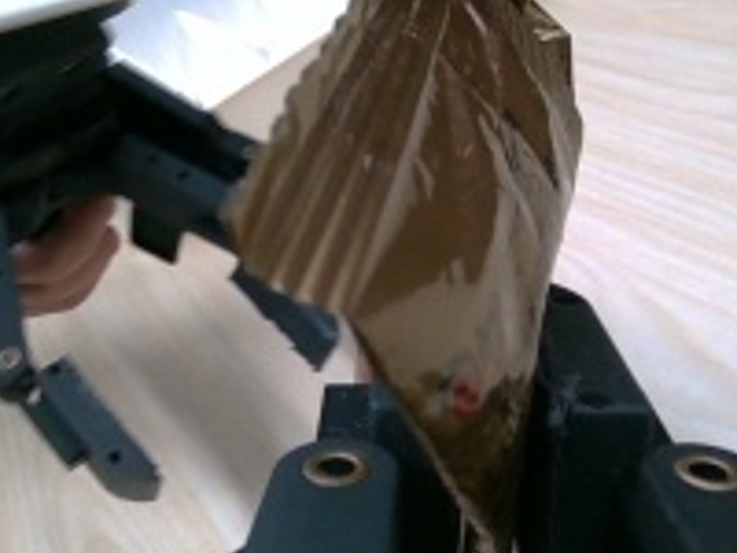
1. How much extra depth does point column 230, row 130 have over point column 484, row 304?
Roughly 0.179 m.
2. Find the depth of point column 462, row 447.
Roughly 0.075 m.
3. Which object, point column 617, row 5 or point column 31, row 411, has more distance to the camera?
Point column 617, row 5.
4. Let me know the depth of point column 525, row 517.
Roughly 0.084 m.
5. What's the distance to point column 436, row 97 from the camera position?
Roughly 0.066 m.
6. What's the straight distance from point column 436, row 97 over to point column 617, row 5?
Roughly 0.401 m.
